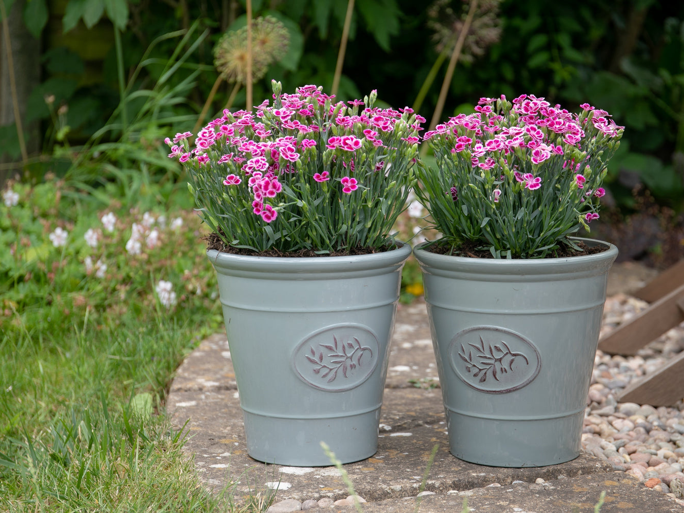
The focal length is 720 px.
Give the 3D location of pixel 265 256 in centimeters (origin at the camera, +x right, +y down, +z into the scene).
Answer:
(-16, 0, 152)

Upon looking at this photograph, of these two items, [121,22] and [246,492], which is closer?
[246,492]

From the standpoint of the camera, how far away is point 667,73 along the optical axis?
411cm

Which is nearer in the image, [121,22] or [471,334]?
[471,334]

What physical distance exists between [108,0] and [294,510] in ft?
7.33

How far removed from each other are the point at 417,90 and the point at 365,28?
0.46 m

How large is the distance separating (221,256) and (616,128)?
0.89 metres

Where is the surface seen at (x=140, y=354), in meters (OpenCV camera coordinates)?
(-0.61, 0.30, 2.21)

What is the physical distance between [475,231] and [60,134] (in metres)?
2.24

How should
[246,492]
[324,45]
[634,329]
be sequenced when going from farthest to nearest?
[324,45]
[634,329]
[246,492]

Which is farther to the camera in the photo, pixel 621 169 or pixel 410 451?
pixel 621 169

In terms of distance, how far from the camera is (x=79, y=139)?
4214 mm

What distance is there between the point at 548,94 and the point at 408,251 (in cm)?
308

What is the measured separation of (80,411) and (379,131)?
104 centimetres

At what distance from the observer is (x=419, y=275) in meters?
3.25

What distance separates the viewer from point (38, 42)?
3.95 metres

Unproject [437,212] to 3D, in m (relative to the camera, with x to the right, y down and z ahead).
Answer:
(0.22, -0.10, 1.65)

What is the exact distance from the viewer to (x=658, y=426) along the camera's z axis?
197cm

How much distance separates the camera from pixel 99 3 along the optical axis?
9.49 ft

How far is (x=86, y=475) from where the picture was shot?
144 centimetres

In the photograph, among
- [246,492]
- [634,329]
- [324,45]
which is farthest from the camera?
[324,45]

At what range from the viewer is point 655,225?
13.3 ft

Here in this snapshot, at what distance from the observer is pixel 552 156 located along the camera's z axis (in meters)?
1.51
